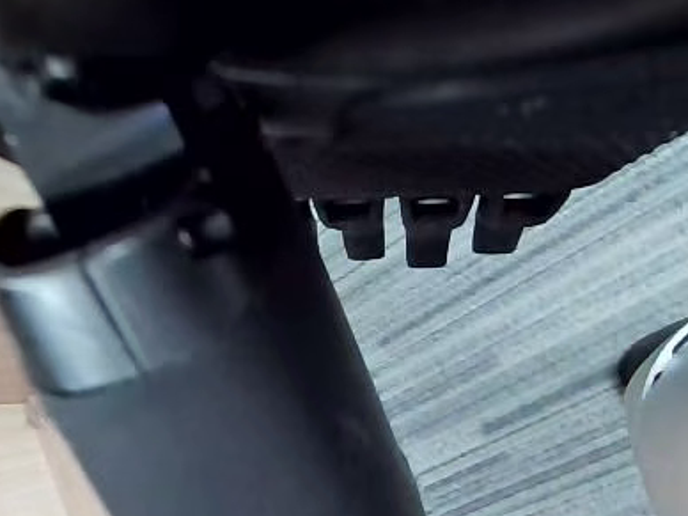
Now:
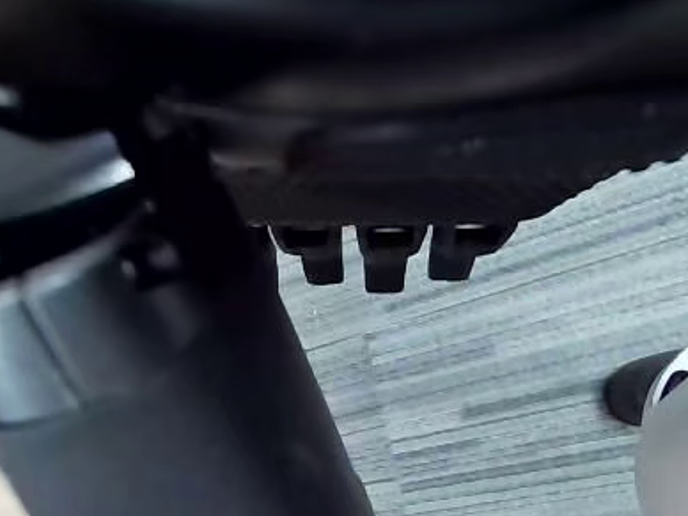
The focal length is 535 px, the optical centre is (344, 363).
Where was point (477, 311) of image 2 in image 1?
[471, 325]
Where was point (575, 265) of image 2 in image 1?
[557, 258]
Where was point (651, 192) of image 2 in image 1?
hidden
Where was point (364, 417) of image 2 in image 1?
hidden
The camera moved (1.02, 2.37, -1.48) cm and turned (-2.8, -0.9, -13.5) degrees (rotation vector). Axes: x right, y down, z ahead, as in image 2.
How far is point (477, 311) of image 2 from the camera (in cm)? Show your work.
Same point in image 1: (471, 325)
Lens distortion: small
Without the rotation = (471, 325) rotated by (2.8, 0.9, 13.5) degrees = (489, 331)
Disparity in y = 331 - 311 = 20 px
Pixels from centre = 331 - 363 = -32 px
Depth = (focal length * move down - pixels from centre * move ahead) / disparity = (535 * 2.37 - (-32) * (-1.48)) / 20 = (1267.95 - 47.36) / 20 = 1220.59 / 20 = 61.0 cm
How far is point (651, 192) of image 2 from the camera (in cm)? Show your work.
Same point in image 1: hidden, so can't triangulate
Depth: about 53.3 cm
